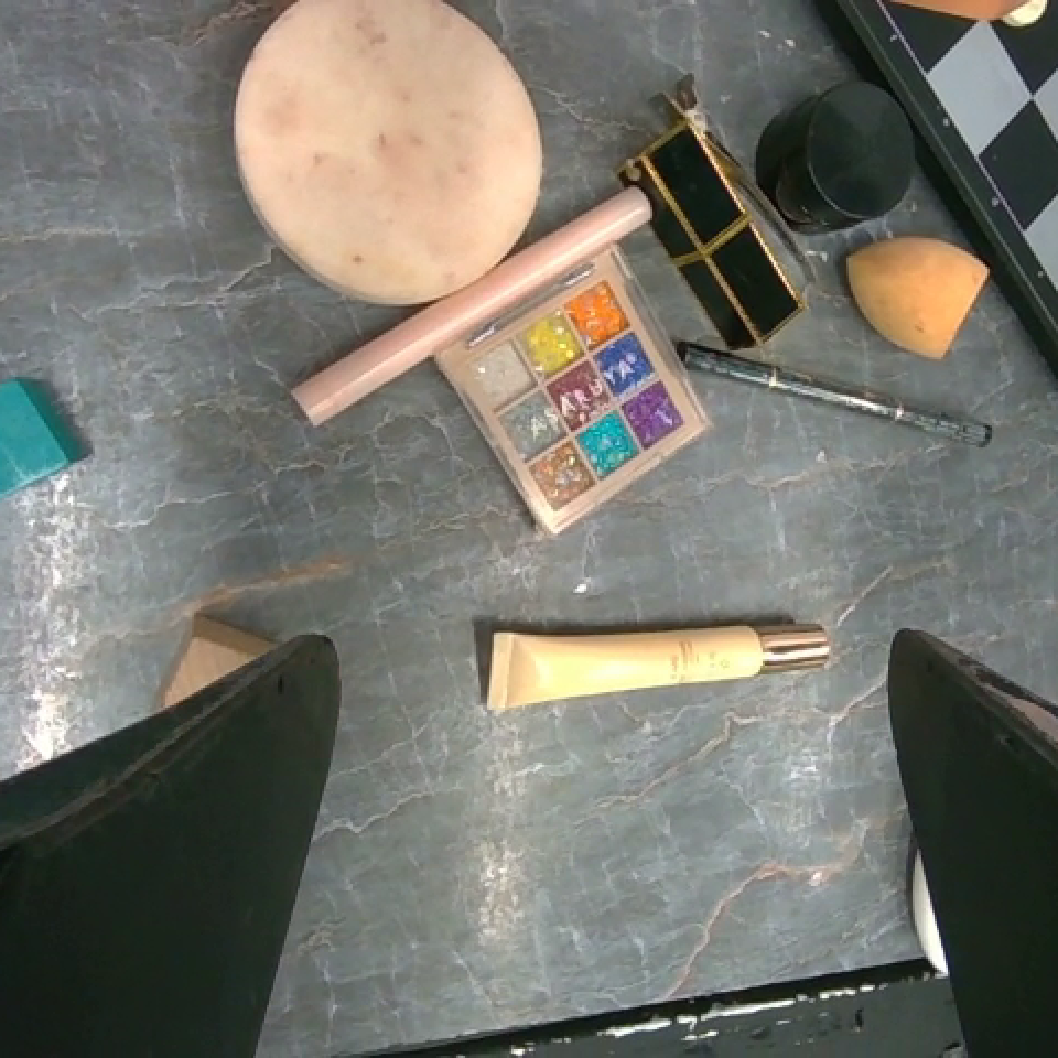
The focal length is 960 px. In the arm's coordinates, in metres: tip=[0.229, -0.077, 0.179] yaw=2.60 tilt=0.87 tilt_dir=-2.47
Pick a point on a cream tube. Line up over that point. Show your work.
Cream tube: at (545, 666)
Going straight down, the gripper lands at: (409, 552)
Error right in the image ~ 0.041 m
Error up in the image ~ -0.039 m
Image right, in the arm's axes = (cos(yaw), sin(yaw)) = (cos(2.60), sin(2.60)) = (-0.857, 0.516)
Image up, in the arm's axes = (-sin(yaw), cos(yaw)) = (-0.516, -0.857)
Move = error right * image right + error up * image up = 0.041 * (-0.857, 0.516) + (-0.039) * (-0.516, -0.857) = (-0.015, 0.055) m
Goal = tip + move = (0.229, -0.077) + (-0.015, 0.055) = (0.214, -0.022) m
Distance to move = sqrt((-0.015)**2 + 0.055**2) = 0.057 m
Lined up before moving (within 0.02 m)? 0.057 >= 0.02, so no
